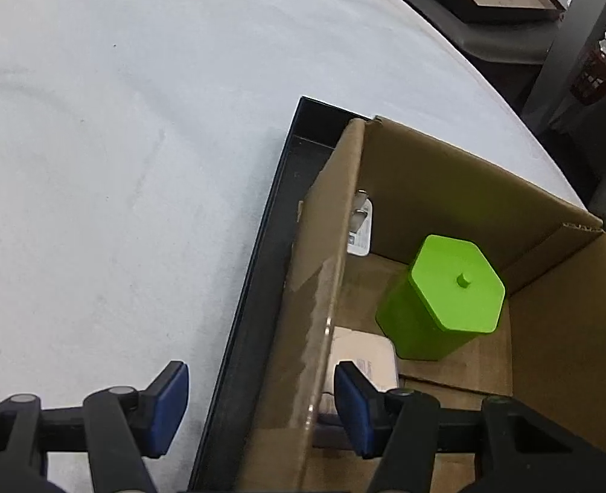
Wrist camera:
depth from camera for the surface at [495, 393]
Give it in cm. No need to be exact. 23 centimetres.
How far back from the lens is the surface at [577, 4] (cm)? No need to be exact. 36 centimetres.
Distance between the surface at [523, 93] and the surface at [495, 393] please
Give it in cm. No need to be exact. 65 centimetres.
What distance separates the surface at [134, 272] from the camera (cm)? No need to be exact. 21 centimetres.
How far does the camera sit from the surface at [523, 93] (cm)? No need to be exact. 69 centimetres.
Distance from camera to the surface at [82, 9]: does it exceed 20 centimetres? Yep.
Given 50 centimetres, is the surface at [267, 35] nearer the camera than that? Yep.
